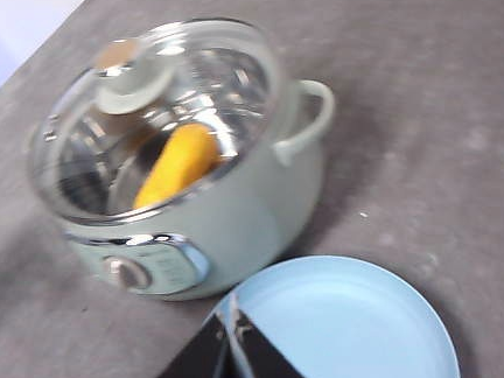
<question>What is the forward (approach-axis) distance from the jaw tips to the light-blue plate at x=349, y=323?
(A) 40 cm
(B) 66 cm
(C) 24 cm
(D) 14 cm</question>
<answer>(C) 24 cm</answer>
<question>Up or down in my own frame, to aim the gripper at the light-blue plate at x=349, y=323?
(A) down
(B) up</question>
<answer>(A) down</answer>
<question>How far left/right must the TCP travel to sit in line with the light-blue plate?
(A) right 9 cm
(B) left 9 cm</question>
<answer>(A) right 9 cm</answer>
